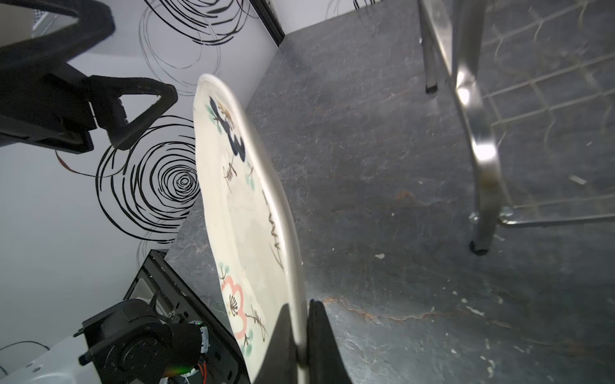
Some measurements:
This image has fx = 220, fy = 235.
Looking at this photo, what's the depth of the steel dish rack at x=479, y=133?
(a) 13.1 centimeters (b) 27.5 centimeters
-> (a) 13.1 centimeters
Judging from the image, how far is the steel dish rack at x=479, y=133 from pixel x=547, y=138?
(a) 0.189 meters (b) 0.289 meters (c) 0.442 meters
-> (a) 0.189 meters
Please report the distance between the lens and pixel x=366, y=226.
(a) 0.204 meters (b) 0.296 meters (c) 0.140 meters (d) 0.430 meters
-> (b) 0.296 meters
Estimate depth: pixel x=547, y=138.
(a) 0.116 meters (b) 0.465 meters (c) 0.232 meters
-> (c) 0.232 meters
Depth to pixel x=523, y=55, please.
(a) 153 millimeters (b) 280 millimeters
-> (b) 280 millimeters
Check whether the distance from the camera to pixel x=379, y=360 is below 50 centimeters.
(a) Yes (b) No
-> (a) Yes
